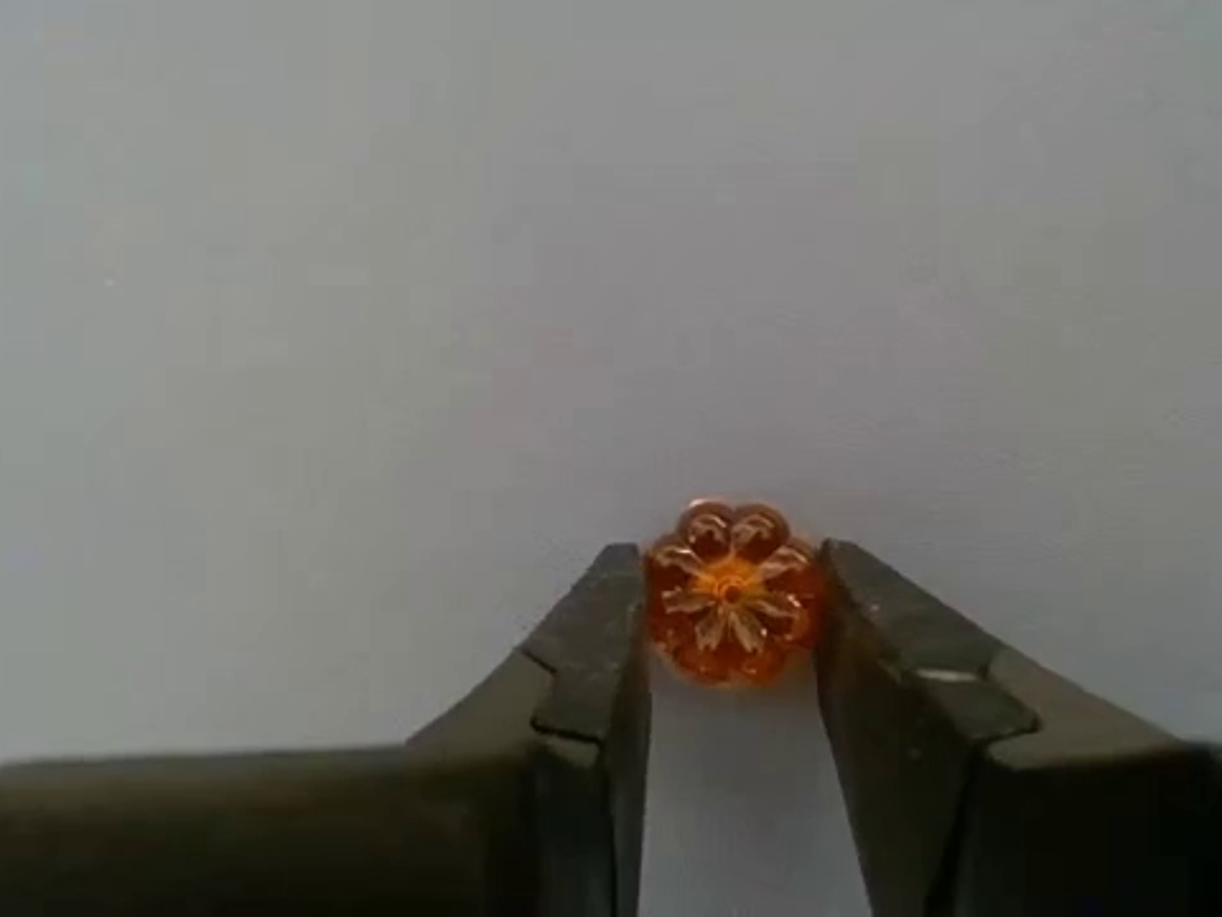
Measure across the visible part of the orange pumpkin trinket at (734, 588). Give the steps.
True size ≈ 2.1 cm
Opposite edges: (734, 505), (734, 683)
Size in pixels = 683 - 505 = 178 px
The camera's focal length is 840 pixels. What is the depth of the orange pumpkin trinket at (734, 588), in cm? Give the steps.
Depth = focal length * true size / size in pixels = 840 * 2.1 / 178 = 9.9 cm
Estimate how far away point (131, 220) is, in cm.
11.8
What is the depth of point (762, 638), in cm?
9.9
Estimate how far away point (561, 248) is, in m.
0.11
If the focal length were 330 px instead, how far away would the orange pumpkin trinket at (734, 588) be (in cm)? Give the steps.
Depth = focal length * true size / size in pixels = 330 * 2.1 / 178 = 3.9 cm
